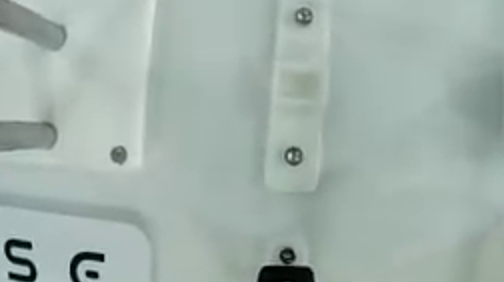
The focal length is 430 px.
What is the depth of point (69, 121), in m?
0.11
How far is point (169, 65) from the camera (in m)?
0.12
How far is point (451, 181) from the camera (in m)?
0.13
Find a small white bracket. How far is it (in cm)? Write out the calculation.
Position in the image: (301, 51)
Opposite edges: (271, 90), (327, 94)
Span in the image = √((327 − 271)² + (94 − 90)²) = 56 px
Real span ≈ 1.6 cm
Depth = focal length × real span ÷ span in the image = 430 × 1.6 ÷ 56 = 12.3 cm
